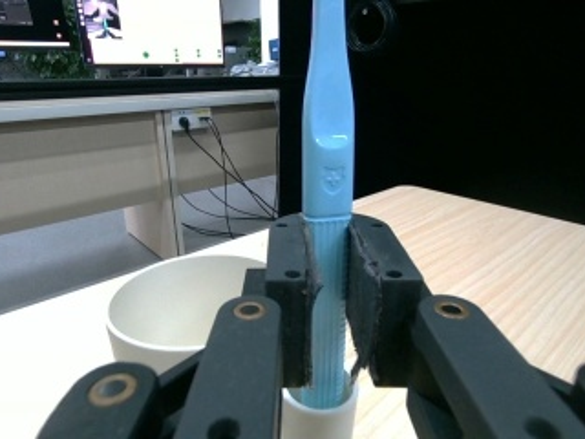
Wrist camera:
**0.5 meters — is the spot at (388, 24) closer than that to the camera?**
no

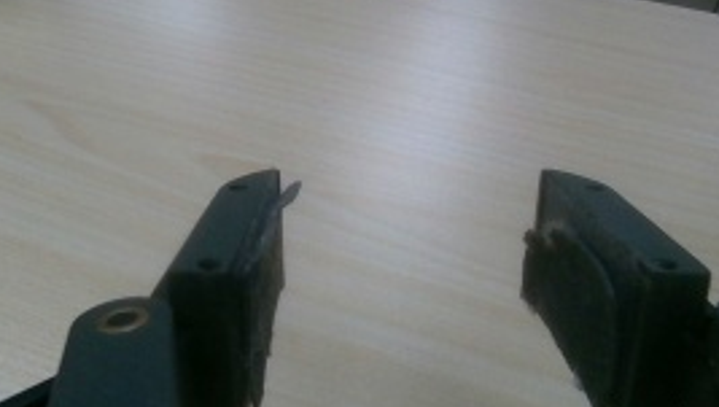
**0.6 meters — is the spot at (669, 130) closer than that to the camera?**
yes

